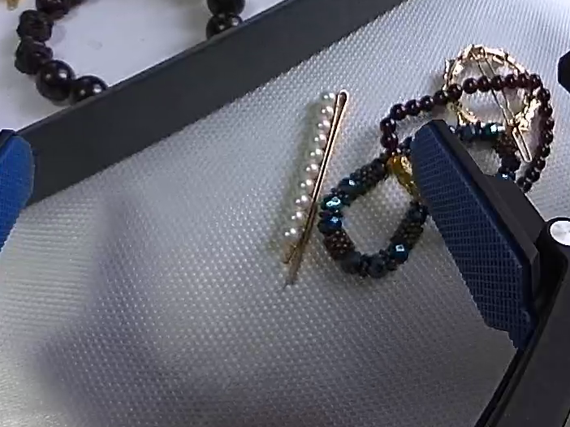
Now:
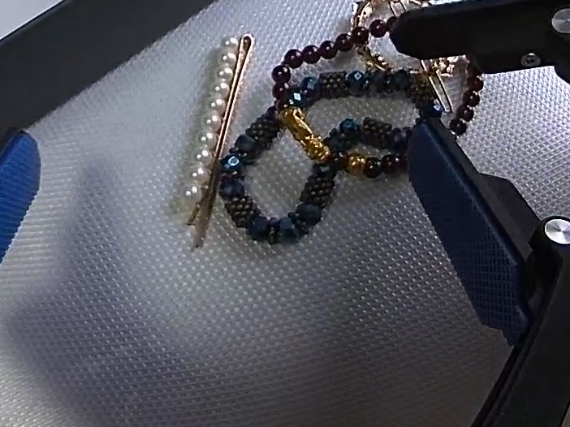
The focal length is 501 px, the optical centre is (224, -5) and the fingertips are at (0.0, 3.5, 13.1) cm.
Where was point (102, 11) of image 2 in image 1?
[224, 59]
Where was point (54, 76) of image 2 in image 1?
[168, 114]
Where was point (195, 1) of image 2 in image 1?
[297, 54]
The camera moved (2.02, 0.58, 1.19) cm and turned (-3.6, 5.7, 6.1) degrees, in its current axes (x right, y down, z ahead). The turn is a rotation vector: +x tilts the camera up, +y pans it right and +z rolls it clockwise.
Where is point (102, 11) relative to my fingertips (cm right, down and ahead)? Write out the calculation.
In image 1: (224, 59)
Lens distortion: small
Without the rotation = (224, 59) rotated by (3.6, -5.7, -6.1) degrees = (179, 30)
Parallax in x = 179 - 102 = 77 px
Pixels from centre = 179 - 224 = -45 px
Depth = (focal length × move right - pixels from centre × move ahead) / parallax = (501 × 2.02 - (-45) × 1.19) / 77 = (1012.02 - (-53.55)) / 77 = 1065.57 / 77 = 13.8 cm
Right of the camera = (x - centre x) × depth / focal length = (102 - 224) × 13.8 / 501 = -3.4 cm
Down from the camera = (y - centre y) × depth / focal length = (11 - (-5)) × 13.8 / 501 = 0.4 cm
Offset = (right, down, depth) - fingertips = (-3.4, 0.4, 13.8) - (0.0, 3.5, 13.1) = (-3.4, -3.1, 0.7) cm
Between the fingers? no
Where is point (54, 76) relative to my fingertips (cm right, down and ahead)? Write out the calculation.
In image 1: (168, 114)
Lens distortion: too large to triangulate
Estimated depth ≈ 13.6 cm
Right of the camera ≈ -4.8 cm
Down from the camera ≈ 2.3 cm
Offset = (right, down, depth) - fingertips = (-4.8, 2.3, 13.6) - (0.0, 3.5, 13.1) = (-4.8, -1.2, 0.5) cm
Between the fingers? maybe
